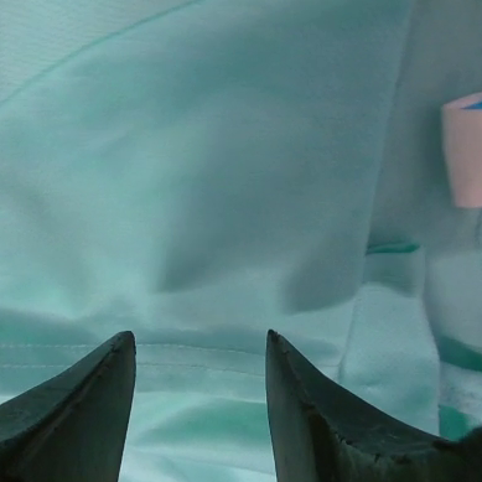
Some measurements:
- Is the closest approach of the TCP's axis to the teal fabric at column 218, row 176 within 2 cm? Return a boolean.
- False
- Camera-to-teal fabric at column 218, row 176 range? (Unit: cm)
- In this image, the depth of the teal fabric at column 218, row 176 is roughly 14.1 cm.
